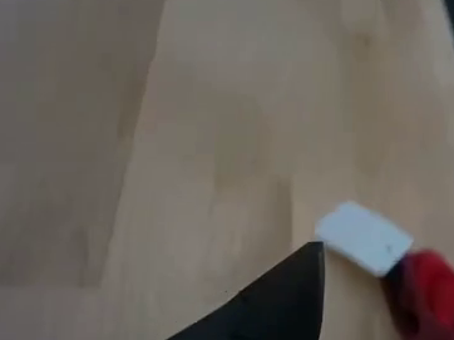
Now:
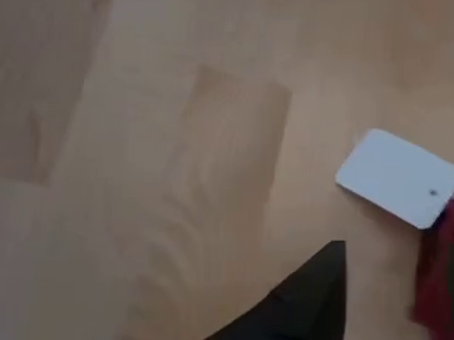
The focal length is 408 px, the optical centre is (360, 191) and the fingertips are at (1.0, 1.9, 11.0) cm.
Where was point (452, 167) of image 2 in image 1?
[403, 233]
